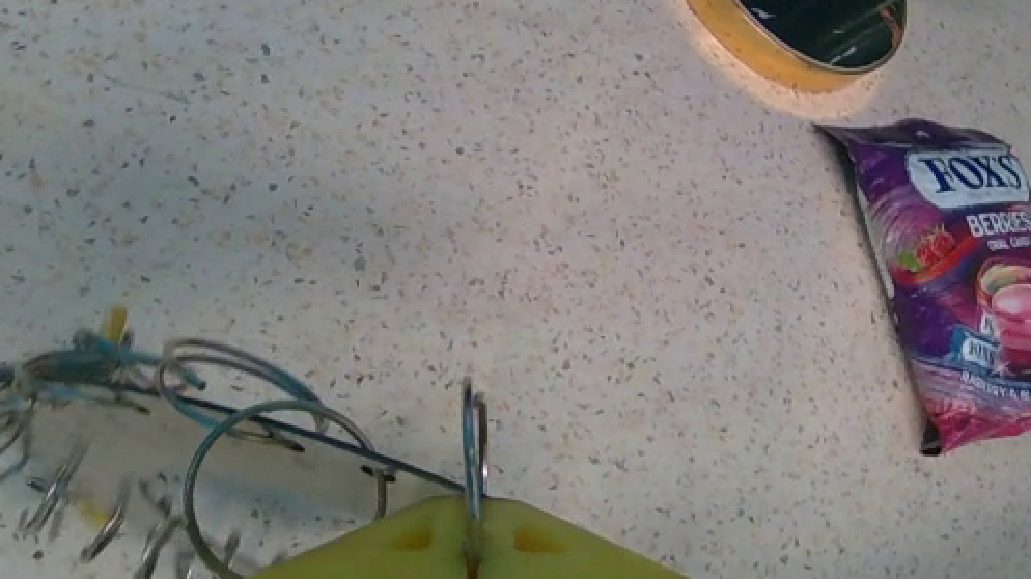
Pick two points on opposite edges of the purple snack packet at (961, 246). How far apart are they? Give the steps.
Actual size ≈ 16.4 cm
Opposite edges: (923, 122), (1020, 433)
Size in pixels = √((1020 - 923)² + (433 - 122)²) = 326 px
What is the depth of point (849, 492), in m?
0.339
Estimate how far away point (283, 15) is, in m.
0.294
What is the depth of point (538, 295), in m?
0.304
